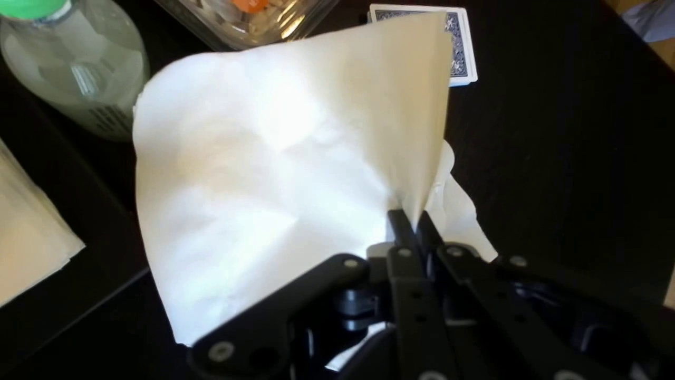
[request] I need to know: is pixel (x=374, y=286) nearer the camera than the white napkin located at (x=263, y=158) is?
[reply] yes
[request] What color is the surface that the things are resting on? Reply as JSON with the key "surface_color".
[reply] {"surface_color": "black"}
[request] I want to know how far the white napkin located at (x=263, y=158) is from pixel (x=319, y=76). [centimeters]
[reply] 4.2 cm
[request] Depth ordering question: pixel (x=147, y=43) in front of pixel (x=243, y=182) relative to the camera?
[reply] no
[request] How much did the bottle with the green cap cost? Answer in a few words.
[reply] Can't tell from the photo.
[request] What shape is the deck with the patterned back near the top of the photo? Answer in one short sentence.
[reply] It is a flat rectangular block.
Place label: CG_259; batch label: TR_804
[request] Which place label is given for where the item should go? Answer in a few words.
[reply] CG_259
[request] From the camera, how far is pixel (x=627, y=288), in centimeters?
[reply] 39.9 cm
